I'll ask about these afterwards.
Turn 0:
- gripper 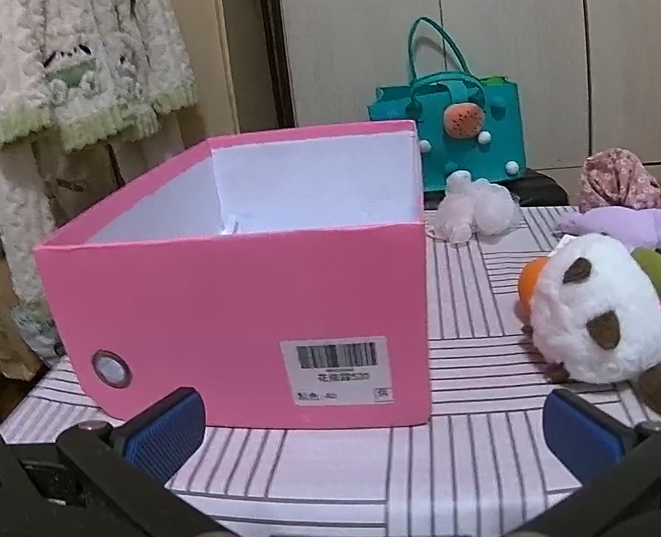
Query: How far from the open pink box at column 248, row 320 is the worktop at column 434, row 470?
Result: 10.9 centimeters.
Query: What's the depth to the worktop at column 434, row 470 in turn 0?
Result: 22.6 centimeters.
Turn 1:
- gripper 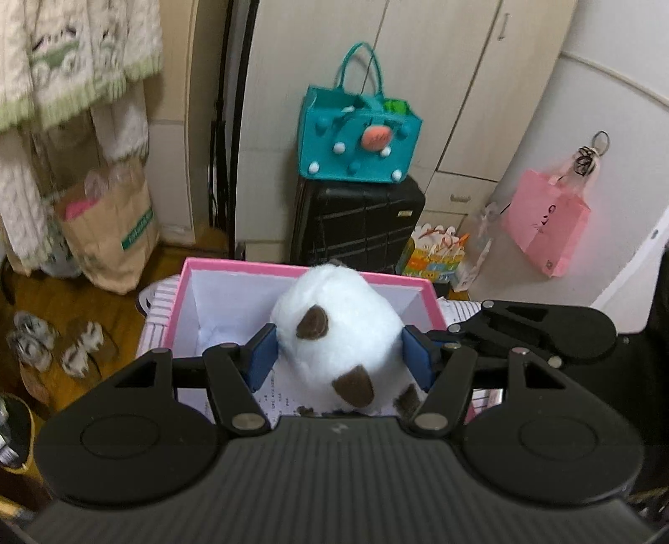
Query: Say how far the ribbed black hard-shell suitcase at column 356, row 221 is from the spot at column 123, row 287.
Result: 72.1 centimeters.
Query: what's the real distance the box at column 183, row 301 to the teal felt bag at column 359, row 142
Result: 60.8 centimeters.
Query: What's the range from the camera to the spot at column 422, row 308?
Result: 25.9 centimeters.
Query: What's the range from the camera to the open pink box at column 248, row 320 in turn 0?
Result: 23.8 centimeters.
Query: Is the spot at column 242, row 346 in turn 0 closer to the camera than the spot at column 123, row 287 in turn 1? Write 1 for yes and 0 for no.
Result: 1
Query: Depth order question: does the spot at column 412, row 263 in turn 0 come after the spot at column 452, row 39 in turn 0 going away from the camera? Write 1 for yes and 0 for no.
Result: 0
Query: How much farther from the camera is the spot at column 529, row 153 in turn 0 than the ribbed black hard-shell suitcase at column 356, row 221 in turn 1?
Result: 31.8 centimeters.
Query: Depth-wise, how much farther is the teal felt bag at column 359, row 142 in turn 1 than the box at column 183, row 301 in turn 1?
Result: 49.8 centimeters.
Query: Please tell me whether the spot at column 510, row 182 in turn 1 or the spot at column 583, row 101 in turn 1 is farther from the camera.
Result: The spot at column 510, row 182 in turn 1.
